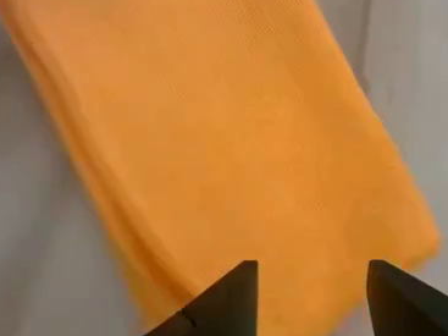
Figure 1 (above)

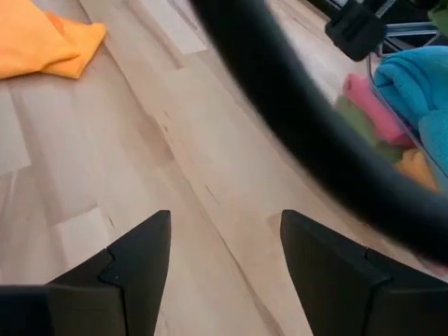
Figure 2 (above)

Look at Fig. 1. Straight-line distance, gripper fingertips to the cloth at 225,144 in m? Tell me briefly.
It's 0.088 m.

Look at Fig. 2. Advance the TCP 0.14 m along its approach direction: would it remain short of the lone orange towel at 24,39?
Yes

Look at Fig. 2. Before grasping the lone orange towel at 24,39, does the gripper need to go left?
Yes

